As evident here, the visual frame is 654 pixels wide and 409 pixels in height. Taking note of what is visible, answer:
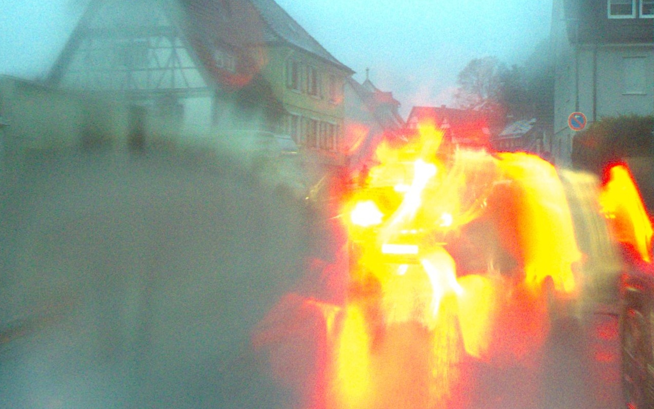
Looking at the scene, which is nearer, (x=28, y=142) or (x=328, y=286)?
(x=328, y=286)

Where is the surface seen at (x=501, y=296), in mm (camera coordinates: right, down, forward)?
(2370, 1199, 11217)

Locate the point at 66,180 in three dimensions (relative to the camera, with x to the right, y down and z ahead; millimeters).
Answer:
(-8142, -741, 26682)

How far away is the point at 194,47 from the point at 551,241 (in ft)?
84.2

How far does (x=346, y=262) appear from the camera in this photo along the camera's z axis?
38.8ft

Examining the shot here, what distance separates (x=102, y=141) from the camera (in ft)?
93.9

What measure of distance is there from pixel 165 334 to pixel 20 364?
1.50 metres

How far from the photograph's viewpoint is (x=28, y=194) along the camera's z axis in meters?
24.9

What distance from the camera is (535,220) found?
512 inches

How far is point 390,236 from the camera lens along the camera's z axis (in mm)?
11773

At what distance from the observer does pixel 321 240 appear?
11.9 m

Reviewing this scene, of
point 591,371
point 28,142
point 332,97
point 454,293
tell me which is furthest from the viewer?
point 332,97

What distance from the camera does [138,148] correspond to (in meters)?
31.2

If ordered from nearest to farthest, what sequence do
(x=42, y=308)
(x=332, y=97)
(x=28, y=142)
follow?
(x=42, y=308), (x=28, y=142), (x=332, y=97)

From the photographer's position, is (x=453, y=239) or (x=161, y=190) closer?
(x=453, y=239)

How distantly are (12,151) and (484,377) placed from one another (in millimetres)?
19513

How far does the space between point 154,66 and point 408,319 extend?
88.6 feet

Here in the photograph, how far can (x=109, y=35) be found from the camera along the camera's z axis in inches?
1454

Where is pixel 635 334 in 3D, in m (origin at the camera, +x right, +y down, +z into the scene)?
(2.12, 0.85, 5.60)

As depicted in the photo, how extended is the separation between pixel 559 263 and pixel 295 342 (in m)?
6.36

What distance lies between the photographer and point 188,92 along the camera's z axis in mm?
35959

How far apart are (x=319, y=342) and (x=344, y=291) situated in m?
3.79

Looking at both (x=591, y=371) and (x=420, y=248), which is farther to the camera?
(x=420, y=248)
